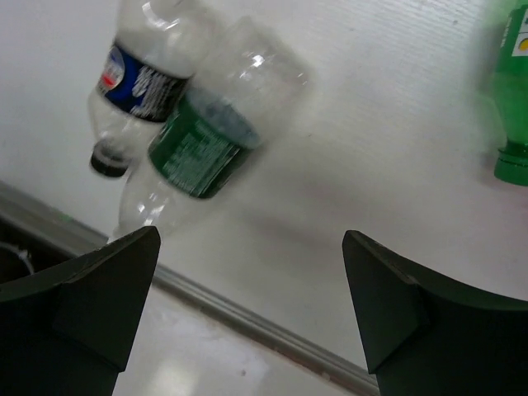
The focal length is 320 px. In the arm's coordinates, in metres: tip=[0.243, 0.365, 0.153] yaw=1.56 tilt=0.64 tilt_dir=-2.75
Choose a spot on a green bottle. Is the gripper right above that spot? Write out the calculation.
Green bottle: pixel (510, 77)
Where the gripper would land: (301, 178)
Offset right in the image ≈ 0.126 m
Offset up in the image ≈ 0.075 m
Image right, in the arm's axes = (cos(yaw), sin(yaw)) = (cos(1.56), sin(1.56)) = (0.011, 1.000)
Image up, in the arm's axes = (-sin(yaw), cos(yaw)) = (-1.000, 0.011)
Move = offset right × image right + offset up × image up = 0.126 × (0.011, 1.000) + 0.075 × (-1.000, 0.011) = (-0.074, 0.127) m
Goal = tip + move = (0.243, 0.365) + (-0.074, 0.127) = (0.169, 0.492) m
Distance to move = √((-0.074)² + 0.127²) = 0.147 m
Lined up (within 0.02 m)? 0.147 ≥ 0.02, so no
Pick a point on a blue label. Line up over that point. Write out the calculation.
Blue label: pixel (140, 90)
Where the gripper would land: (301, 178)
Offset right in the image ≈ -0.110 m
Offset up in the image ≈ 0.068 m
Image right, in the arm's axes = (cos(yaw), sin(yaw)) = (cos(1.56), sin(1.56)) = (0.011, 1.000)
Image up, in the arm's axes = (-sin(yaw), cos(yaw)) = (-1.000, 0.011)
Move = offset right × image right + offset up × image up = -0.110 × (0.011, 1.000) + 0.068 × (-1.000, 0.011) = (-0.069, -0.109) m
Goal = tip + move = (0.243, 0.365) + (-0.069, -0.109) = (0.174, 0.256) m
Distance to move = √((-0.069)² + (-0.109)²) = 0.129 m
Lined up already (within 0.02 m)? 0.129 ≥ 0.02, so no
